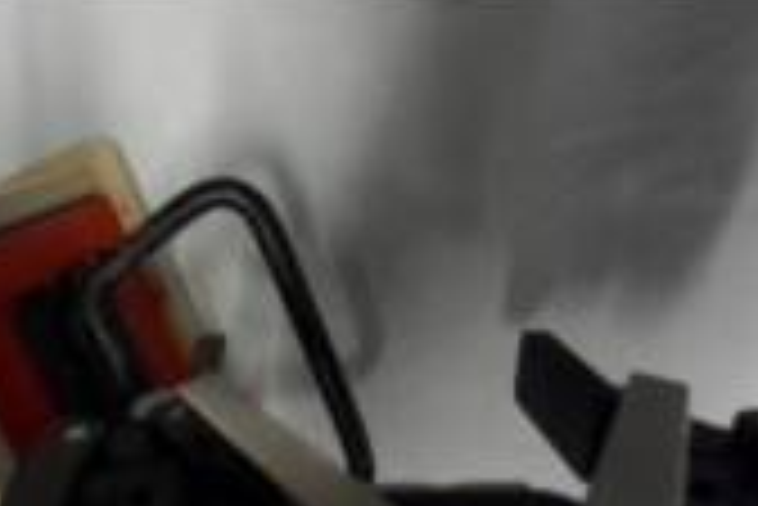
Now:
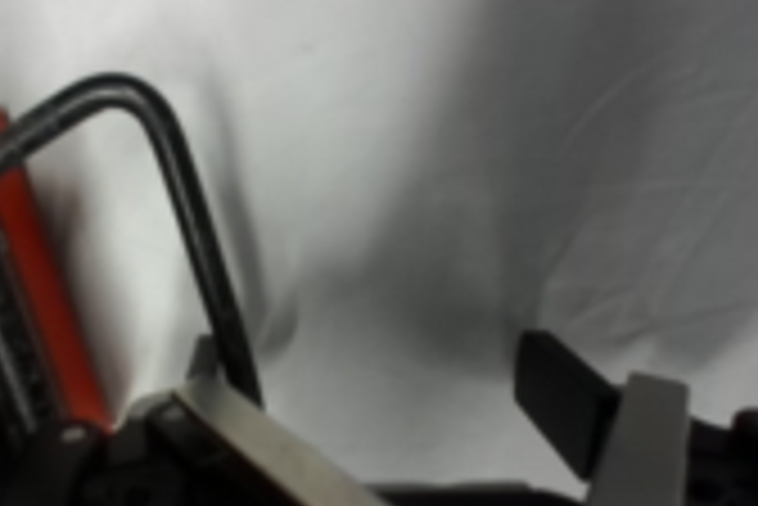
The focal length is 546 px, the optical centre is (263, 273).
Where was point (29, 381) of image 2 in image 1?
moved
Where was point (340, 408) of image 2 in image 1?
hidden
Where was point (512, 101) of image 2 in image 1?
[736, 107]
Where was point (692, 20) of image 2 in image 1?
out of view
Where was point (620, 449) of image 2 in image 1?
on the gripper
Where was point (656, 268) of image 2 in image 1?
out of view
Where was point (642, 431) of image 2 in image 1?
on the gripper
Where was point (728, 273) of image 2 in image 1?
out of view
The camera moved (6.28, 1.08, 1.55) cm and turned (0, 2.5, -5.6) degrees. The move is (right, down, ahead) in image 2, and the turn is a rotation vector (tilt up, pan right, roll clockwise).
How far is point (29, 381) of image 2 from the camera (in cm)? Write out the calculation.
In image 1: it moved, so can't triangulate
Estimated depth: about 13.3 cm
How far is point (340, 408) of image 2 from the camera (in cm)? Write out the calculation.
In image 1: hidden, so can't triangulate
Estimated depth: about 17.3 cm
